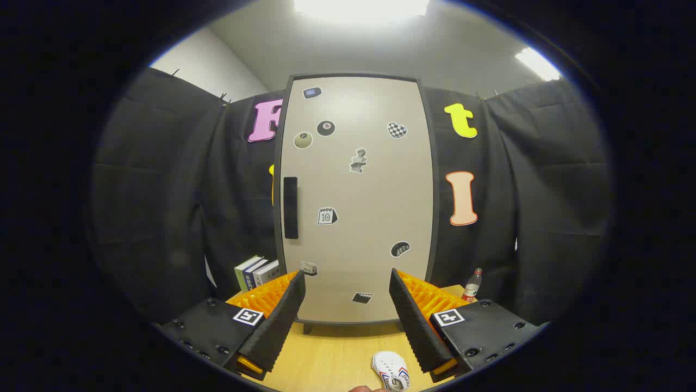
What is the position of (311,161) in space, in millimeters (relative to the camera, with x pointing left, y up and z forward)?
(91, 106, 377)

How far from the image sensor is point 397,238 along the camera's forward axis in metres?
0.395

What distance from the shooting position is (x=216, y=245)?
795 mm

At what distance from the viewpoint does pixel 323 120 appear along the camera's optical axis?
0.373m

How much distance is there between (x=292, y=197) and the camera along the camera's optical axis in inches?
13.91

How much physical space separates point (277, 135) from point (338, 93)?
0.194 metres

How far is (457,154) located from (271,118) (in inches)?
41.90

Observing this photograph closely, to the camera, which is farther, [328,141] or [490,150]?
[490,150]

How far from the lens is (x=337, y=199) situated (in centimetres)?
38.4

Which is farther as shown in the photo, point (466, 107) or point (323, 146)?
point (466, 107)

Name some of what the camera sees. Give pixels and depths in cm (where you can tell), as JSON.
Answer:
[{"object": "ceiling panel", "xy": [361, 6]}, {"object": "shoe cabinet door", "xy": [356, 196], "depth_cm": 38.4}]

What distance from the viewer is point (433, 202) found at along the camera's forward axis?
38.6cm

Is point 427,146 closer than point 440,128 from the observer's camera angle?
Yes

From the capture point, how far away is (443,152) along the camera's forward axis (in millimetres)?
822

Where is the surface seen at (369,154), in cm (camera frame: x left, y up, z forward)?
(-3.7, 12.1, 37.8)

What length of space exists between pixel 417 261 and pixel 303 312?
1.199 ft

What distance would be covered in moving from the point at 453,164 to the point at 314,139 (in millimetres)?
765

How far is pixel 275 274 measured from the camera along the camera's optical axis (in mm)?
552
